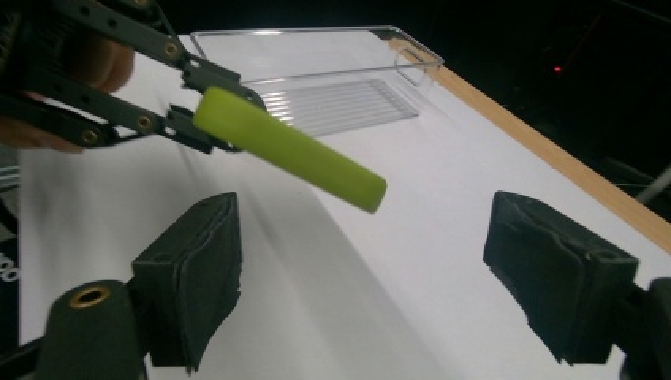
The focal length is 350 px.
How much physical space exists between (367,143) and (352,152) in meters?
0.028

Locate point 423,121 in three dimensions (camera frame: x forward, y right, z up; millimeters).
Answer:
(432, 111, 86)

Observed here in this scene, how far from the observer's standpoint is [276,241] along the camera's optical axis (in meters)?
0.267

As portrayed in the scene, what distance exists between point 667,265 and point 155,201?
46.3cm

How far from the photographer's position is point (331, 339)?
0.221 metres

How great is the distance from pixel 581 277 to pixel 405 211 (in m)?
0.251

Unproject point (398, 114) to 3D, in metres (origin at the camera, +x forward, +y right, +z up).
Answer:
(0.429, 0.079, 0.093)

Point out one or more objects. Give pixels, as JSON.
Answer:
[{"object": "case", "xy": [293, 149]}]

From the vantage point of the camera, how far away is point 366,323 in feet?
0.764

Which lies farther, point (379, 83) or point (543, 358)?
point (379, 83)

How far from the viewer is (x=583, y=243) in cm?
6.8

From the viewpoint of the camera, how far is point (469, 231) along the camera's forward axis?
31.1 cm

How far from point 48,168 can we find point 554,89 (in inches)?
79.03

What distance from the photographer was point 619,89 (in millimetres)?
1330

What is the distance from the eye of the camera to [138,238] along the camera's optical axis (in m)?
0.247

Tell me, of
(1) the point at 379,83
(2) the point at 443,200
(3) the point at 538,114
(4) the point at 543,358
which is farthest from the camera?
(3) the point at 538,114

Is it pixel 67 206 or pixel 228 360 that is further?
pixel 67 206

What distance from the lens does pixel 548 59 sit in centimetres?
165.3
